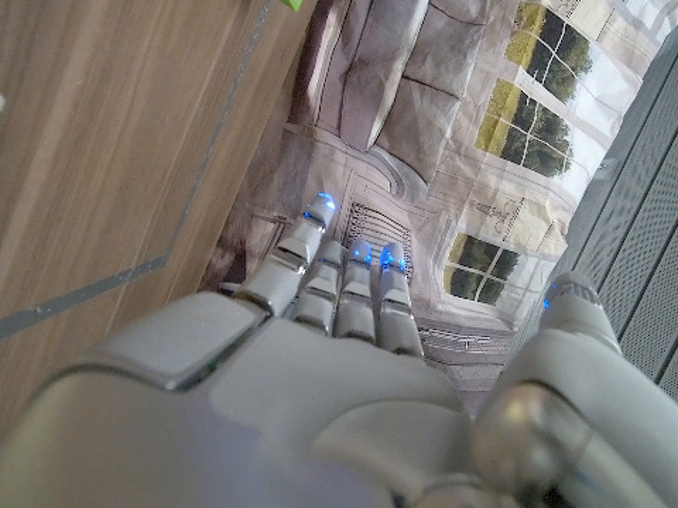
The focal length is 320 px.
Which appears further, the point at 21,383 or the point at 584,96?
the point at 584,96

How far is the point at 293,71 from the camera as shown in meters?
0.69

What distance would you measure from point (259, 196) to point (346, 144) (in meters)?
0.22

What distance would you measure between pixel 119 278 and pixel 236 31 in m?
0.29

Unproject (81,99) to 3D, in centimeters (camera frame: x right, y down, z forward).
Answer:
(-16.0, -9.0, 23.3)

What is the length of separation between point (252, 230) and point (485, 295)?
2.050 ft

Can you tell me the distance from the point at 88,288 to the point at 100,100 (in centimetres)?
16.8

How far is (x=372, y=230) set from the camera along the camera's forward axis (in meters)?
0.71

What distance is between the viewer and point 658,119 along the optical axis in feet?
4.59

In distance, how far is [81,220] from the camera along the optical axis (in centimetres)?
28.4

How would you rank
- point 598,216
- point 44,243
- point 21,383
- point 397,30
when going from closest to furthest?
1. point 44,243
2. point 21,383
3. point 397,30
4. point 598,216

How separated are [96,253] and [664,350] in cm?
163.9

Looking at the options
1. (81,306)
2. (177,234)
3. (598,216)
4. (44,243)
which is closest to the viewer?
(44,243)

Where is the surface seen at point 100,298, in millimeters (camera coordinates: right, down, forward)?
(-239, 43, 367)

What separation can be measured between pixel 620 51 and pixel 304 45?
2.716ft

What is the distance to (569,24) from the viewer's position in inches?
27.27

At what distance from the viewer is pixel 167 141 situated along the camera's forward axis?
356 millimetres

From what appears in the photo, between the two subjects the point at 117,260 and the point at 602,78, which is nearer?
the point at 117,260

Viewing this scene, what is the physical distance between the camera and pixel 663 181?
126.0 cm

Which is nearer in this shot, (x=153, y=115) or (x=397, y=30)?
(x=153, y=115)

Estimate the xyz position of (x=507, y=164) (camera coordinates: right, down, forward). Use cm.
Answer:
(40.3, -19.7, 70.3)

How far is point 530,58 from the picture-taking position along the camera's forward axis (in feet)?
2.24

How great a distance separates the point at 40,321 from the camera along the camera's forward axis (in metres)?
0.29
